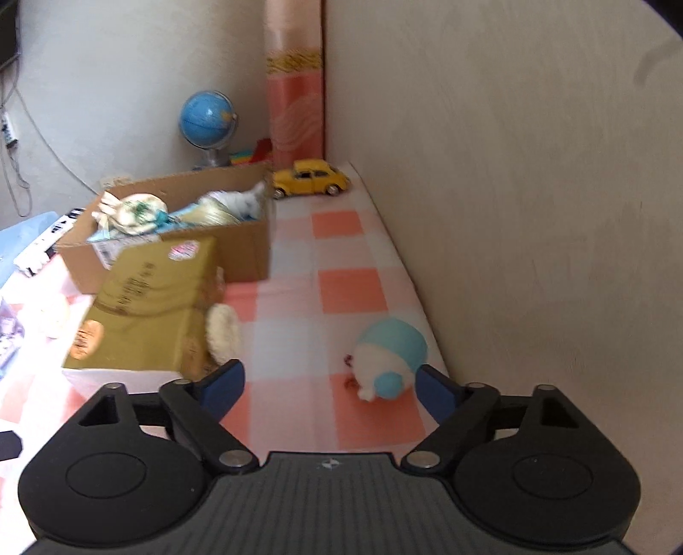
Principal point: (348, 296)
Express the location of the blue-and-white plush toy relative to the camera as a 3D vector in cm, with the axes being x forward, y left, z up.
(18.1, -3.3, -3.4)

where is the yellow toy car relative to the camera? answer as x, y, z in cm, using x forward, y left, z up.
(40.8, 2.8, 15.6)

